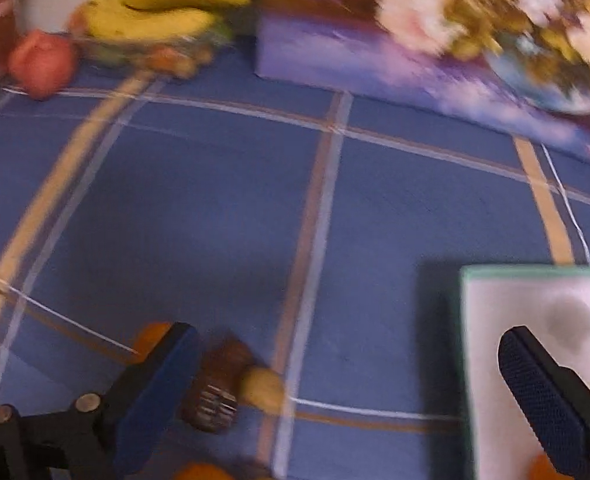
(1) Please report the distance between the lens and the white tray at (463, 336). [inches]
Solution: Around 7.2 inches.
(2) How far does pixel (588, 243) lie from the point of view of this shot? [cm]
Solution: Around 25.2 centimetres.
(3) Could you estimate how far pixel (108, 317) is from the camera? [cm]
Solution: Around 20.8 centimetres.
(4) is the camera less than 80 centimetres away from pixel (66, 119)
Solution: Yes.
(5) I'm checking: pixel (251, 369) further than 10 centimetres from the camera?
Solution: Yes.
